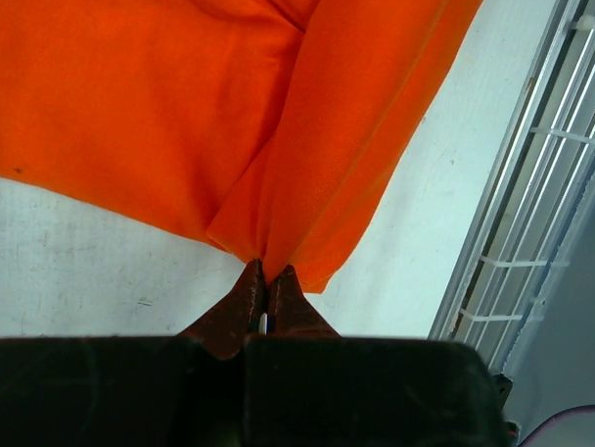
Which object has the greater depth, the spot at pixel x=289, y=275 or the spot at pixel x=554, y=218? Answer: the spot at pixel x=554, y=218
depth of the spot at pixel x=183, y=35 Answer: 0.146 meters
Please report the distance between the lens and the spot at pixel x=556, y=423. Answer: 0.436 meters
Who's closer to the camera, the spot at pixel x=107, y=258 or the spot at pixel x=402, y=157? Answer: the spot at pixel x=107, y=258
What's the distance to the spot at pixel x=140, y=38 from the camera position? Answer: 0.139 meters
